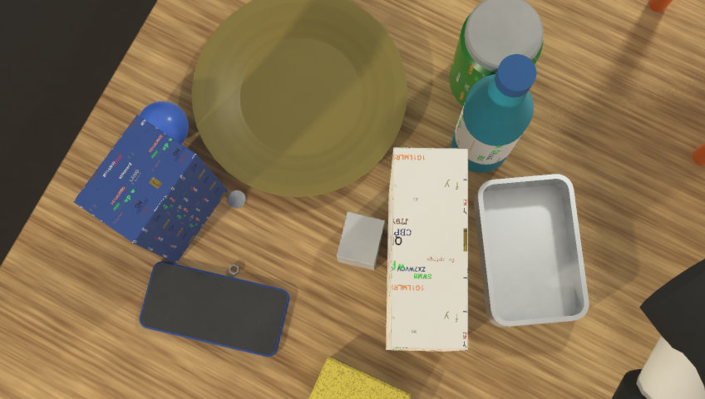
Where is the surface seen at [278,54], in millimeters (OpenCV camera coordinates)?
(-78, -154, 912)

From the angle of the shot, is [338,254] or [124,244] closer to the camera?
[338,254]

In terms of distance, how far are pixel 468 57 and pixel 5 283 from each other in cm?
51.7

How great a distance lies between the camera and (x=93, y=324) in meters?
0.869

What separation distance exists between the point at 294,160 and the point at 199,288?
0.533ft

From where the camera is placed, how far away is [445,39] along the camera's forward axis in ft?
3.002

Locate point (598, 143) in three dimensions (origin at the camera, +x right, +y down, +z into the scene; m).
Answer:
(0.255, -0.058, 0.891)

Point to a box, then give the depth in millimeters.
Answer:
(427,250), 660 millimeters

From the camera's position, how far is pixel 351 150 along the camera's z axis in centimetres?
88.5

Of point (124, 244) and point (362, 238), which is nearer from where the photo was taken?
point (362, 238)

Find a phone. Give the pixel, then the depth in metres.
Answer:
(214,308), 0.861 metres

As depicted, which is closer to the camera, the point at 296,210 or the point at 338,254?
the point at 338,254

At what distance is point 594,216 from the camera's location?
2.878ft

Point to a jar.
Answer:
(494, 41)

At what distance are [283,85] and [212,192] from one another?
5.70 inches

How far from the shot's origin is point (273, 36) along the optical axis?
2.995ft

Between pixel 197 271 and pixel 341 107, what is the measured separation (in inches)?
8.84

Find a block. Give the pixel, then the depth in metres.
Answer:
[360,240], 0.829 metres

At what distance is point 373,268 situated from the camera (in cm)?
84.9

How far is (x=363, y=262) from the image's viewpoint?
32.48 inches

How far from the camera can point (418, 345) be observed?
0.647 m
